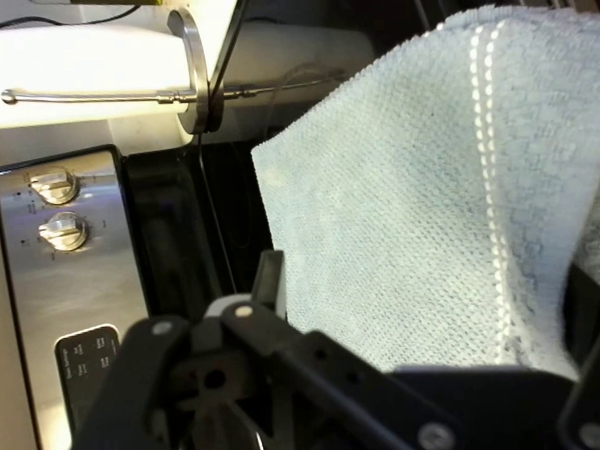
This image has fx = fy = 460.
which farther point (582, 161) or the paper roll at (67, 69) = paper roll at (67, 69)
